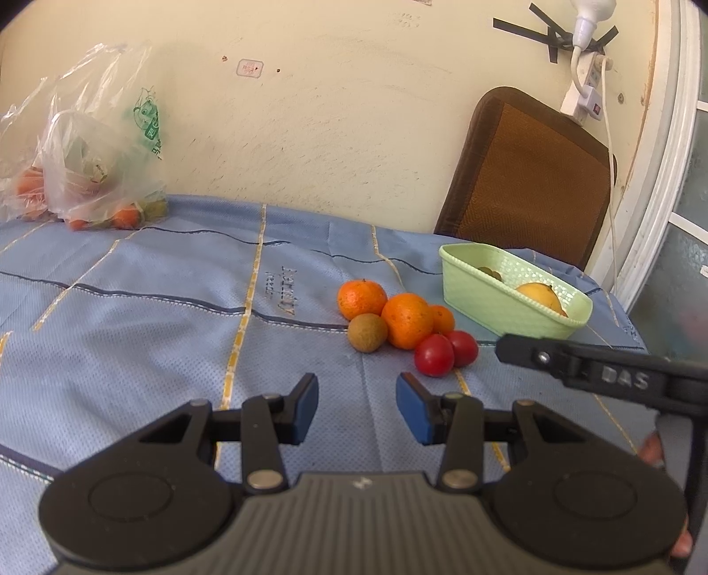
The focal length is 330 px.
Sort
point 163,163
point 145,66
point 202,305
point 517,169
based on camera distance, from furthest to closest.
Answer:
point 517,169 → point 163,163 → point 145,66 → point 202,305

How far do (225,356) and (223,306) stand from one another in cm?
5.8

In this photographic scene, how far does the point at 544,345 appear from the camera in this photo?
0.550 feet

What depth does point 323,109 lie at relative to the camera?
39.1 cm

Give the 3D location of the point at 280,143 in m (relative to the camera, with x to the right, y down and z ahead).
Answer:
(-0.112, -0.221, 0.406)

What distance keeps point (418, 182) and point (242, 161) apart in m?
0.260

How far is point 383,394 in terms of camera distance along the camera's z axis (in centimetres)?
20.1

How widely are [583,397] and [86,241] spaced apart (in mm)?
525

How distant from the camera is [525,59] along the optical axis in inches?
14.76

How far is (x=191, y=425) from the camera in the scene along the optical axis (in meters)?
0.078

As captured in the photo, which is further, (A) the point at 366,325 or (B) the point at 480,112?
(B) the point at 480,112

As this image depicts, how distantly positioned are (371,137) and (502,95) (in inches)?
8.29

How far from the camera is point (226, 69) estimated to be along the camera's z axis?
1.083 feet

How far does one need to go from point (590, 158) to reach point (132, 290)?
0.703m

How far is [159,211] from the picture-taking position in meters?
0.363

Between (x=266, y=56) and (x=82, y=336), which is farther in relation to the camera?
(x=266, y=56)

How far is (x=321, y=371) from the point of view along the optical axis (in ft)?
0.675

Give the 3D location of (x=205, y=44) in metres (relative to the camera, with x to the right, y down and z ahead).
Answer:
(-0.211, -0.350, 0.302)

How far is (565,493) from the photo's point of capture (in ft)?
0.155

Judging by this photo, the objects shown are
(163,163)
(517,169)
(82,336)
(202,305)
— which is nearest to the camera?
(82,336)

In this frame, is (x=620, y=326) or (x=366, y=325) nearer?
(x=366, y=325)

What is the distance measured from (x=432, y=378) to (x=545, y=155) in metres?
0.451

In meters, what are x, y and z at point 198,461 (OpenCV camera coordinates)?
(-0.036, 0.035, 0.060)
